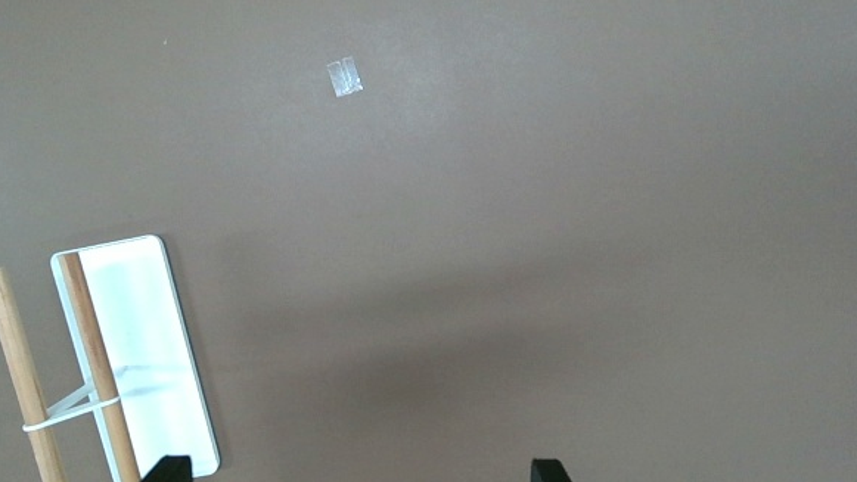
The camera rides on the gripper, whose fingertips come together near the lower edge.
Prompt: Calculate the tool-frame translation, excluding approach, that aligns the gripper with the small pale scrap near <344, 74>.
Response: Left 0.039 metres; up 0.190 metres.

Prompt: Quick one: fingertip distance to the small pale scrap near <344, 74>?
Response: 0.407 metres.

